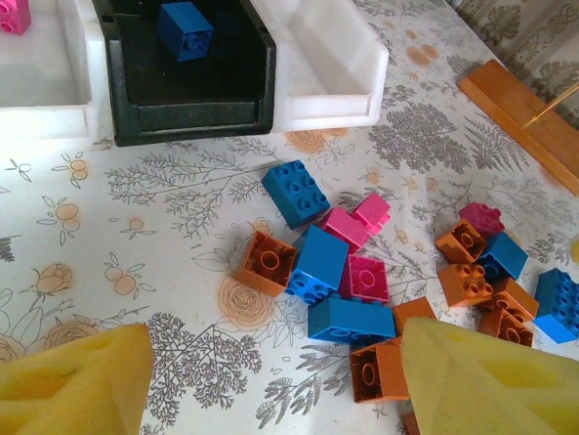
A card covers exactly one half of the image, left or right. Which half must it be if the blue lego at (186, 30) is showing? right
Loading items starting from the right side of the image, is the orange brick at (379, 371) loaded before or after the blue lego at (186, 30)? before
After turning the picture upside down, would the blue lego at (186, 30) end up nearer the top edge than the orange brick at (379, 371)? no
